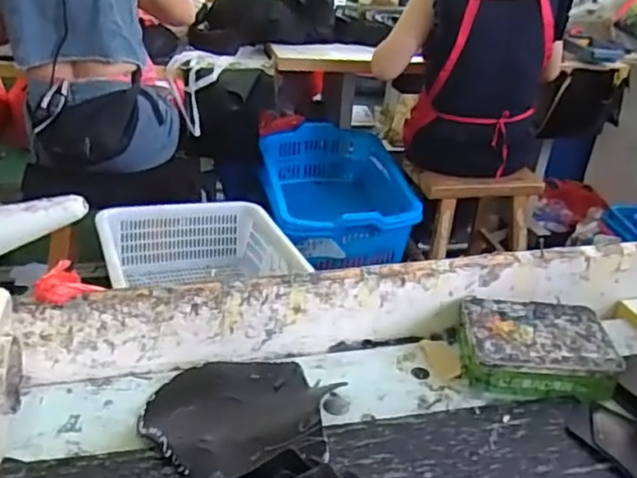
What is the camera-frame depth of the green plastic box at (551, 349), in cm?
67.8
